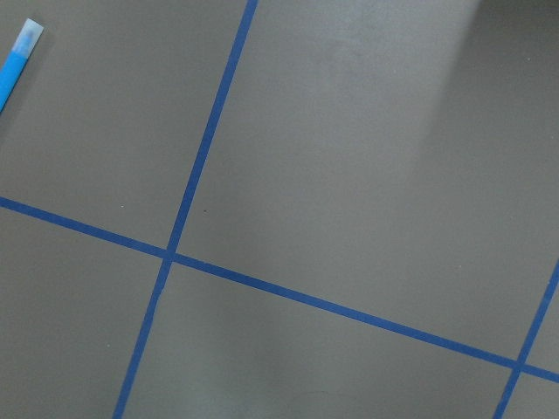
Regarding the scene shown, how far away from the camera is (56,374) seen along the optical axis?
0.435 meters

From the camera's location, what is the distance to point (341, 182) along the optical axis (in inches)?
16.51

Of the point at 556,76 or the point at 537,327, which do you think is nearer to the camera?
the point at 556,76

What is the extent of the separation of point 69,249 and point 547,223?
50.5 cm

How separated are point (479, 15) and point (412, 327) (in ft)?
1.087

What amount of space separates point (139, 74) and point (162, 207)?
5.33 inches

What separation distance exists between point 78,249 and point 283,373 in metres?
0.255

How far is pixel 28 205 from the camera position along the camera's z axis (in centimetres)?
41.5

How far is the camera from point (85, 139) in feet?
1.342

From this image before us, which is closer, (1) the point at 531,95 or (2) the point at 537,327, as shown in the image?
(1) the point at 531,95

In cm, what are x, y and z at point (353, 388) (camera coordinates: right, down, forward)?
(8.1, 19.9, 44.4)

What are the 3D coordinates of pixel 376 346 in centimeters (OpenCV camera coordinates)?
(10.5, 15.1, 43.9)

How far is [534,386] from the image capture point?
0.448 meters

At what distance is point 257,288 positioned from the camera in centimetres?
42.9

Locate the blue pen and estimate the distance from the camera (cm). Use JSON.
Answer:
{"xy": [13, 65], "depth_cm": 39.0}

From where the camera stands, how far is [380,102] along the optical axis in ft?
1.352

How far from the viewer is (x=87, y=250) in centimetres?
42.1
